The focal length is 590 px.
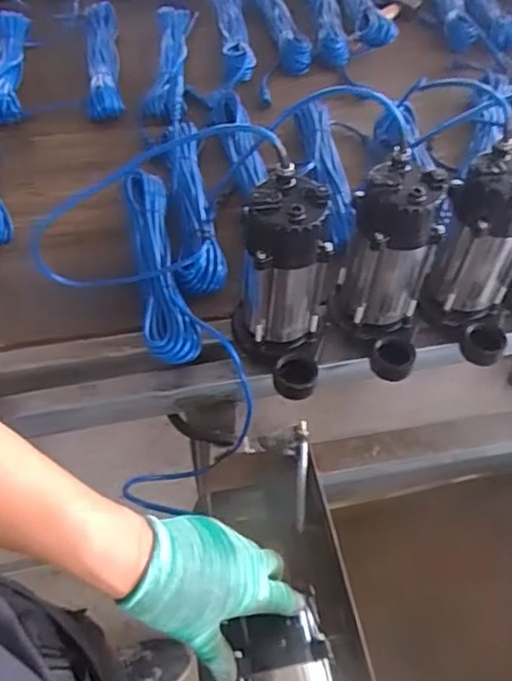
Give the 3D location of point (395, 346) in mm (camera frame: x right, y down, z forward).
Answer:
(179, 8, 760)

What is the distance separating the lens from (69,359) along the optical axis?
0.770 metres

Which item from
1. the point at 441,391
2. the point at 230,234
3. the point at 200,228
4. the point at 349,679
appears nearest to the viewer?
the point at 349,679

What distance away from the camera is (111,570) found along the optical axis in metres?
0.424

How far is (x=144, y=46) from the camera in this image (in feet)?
3.890

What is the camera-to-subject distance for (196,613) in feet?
1.461

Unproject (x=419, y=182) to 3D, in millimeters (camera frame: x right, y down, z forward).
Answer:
(181, -175, 656)

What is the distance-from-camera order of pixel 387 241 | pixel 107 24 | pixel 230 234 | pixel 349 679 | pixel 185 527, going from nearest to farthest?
pixel 185 527 → pixel 349 679 → pixel 387 241 → pixel 230 234 → pixel 107 24

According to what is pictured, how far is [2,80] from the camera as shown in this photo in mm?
999

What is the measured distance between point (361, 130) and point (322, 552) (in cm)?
76.0

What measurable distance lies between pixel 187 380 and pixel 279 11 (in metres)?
0.904

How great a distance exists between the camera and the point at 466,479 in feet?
2.639

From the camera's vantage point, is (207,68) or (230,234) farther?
(207,68)

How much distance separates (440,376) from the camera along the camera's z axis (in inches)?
64.61

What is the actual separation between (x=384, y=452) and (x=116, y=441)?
1002mm

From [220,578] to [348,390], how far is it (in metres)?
1.230

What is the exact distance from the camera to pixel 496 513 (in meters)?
0.784

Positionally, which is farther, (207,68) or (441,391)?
(441,391)

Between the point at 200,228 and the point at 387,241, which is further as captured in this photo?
the point at 200,228

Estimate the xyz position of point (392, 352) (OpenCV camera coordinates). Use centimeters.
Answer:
(17.4, 1.6, 75.5)

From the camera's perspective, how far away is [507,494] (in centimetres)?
78.7

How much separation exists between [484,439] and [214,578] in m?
0.423

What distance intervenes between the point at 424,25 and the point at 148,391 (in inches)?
43.59
